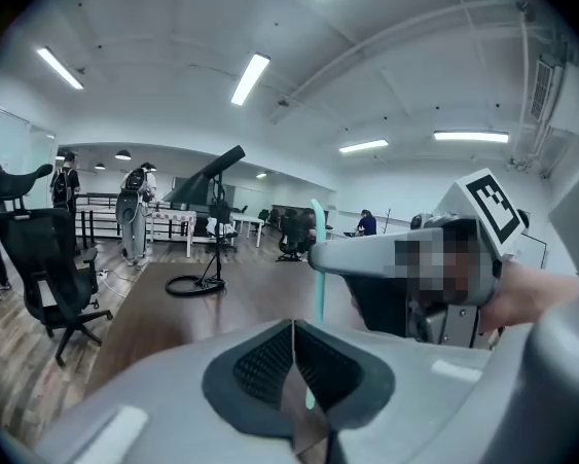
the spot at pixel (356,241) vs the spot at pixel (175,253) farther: The spot at pixel (175,253).
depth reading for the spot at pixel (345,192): 4761 mm.
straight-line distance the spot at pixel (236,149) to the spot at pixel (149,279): 560 mm.
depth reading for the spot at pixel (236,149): 465 mm.
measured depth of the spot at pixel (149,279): 447 mm.
